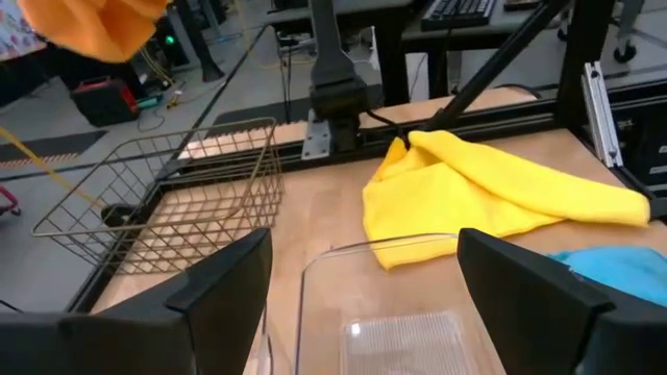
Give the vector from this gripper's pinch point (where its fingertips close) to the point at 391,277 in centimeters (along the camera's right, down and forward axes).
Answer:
(5.6, 8.5, 29.4)

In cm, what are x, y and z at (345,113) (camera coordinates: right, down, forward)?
(1.5, -12.4, 54.1)

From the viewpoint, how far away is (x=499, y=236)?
0.414m

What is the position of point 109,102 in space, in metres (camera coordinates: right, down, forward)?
(-2.195, -0.856, 3.245)

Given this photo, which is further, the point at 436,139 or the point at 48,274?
the point at 48,274

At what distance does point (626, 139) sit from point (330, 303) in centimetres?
56.5

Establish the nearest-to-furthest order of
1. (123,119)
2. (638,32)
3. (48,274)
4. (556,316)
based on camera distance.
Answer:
(556,316)
(48,274)
(638,32)
(123,119)

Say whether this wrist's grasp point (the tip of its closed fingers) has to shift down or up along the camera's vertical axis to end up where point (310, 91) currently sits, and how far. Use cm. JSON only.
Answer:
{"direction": "up", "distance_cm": 17.5}

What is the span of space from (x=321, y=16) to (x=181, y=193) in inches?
15.71

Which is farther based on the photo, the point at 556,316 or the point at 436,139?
the point at 436,139

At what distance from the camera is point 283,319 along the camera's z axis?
0.391m

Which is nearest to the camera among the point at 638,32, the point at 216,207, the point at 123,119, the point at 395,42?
the point at 216,207

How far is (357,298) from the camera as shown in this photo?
392 millimetres

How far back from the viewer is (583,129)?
0.523m

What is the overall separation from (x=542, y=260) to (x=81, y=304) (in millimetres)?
556

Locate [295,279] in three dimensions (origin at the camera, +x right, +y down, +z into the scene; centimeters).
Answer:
(-5.2, 11.3, 43.1)

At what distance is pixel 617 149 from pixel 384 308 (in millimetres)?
399

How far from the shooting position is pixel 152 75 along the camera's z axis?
3.903 metres

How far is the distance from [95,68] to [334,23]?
13.119 feet

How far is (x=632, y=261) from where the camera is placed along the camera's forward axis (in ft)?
1.019

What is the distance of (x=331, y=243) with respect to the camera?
46.5 centimetres

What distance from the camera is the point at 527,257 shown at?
0.265 ft

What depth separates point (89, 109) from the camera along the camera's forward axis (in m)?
3.286

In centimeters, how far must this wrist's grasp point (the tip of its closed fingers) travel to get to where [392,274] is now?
31.4

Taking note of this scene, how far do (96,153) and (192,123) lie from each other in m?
0.871

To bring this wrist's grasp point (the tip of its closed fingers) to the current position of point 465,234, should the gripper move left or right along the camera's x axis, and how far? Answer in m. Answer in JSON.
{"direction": "right", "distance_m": 0.031}

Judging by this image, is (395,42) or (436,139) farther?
(395,42)
